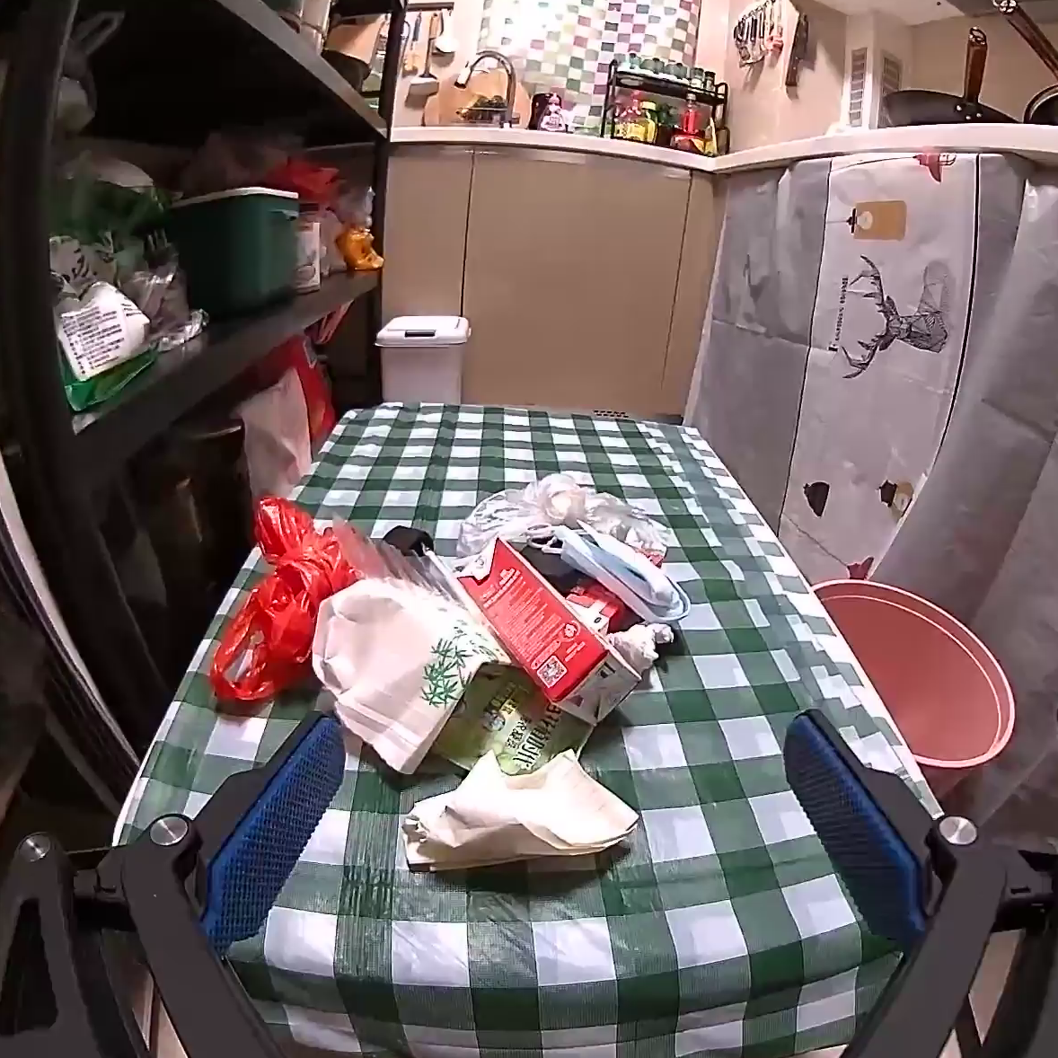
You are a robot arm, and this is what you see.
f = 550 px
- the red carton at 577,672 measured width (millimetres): 41
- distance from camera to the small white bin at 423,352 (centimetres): 108.5
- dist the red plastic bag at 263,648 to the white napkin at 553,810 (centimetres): 19.0
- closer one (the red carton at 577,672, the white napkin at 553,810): white napkin
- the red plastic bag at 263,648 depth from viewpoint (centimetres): 28.5
